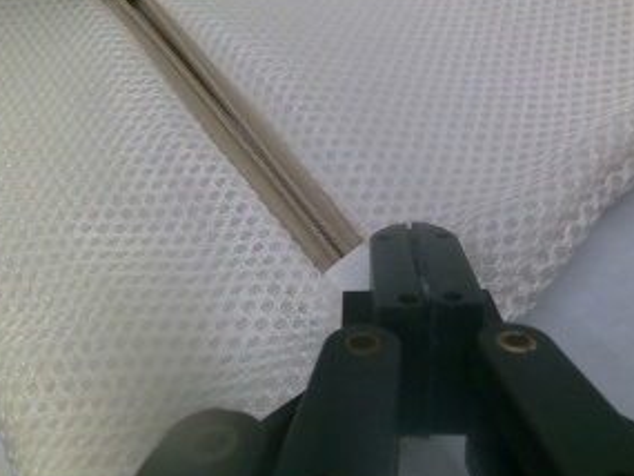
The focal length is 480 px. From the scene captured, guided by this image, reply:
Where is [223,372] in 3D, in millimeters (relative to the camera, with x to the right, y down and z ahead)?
(-17, 25, 93)

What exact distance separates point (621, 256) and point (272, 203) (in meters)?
0.095

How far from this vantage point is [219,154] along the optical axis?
0.129 metres

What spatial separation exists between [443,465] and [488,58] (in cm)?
11.8

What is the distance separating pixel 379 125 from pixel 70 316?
8.6 cm

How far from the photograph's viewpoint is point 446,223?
0.335 feet

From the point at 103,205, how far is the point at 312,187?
5.1cm

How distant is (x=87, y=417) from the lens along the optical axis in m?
0.091

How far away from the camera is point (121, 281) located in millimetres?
106

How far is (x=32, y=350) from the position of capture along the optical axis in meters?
0.101

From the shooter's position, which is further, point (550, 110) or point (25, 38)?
point (25, 38)

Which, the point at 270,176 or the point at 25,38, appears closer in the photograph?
the point at 270,176

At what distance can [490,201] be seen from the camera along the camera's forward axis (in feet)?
0.337

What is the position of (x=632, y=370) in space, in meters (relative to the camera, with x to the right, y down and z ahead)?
(0.077, 0.032, 0.110)

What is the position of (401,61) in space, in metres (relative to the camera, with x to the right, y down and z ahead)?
(0.028, -0.058, 0.155)

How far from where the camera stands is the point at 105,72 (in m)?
0.167

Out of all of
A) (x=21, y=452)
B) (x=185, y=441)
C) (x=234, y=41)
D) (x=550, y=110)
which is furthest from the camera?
(x=234, y=41)

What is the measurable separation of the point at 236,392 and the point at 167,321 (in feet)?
0.068

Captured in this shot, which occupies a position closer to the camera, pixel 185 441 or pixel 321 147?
pixel 185 441

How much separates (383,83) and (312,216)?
0.058 m

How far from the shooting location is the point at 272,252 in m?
0.104

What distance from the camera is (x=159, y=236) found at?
11.3cm

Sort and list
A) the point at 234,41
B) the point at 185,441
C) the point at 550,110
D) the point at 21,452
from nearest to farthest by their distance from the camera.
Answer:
the point at 185,441, the point at 21,452, the point at 550,110, the point at 234,41
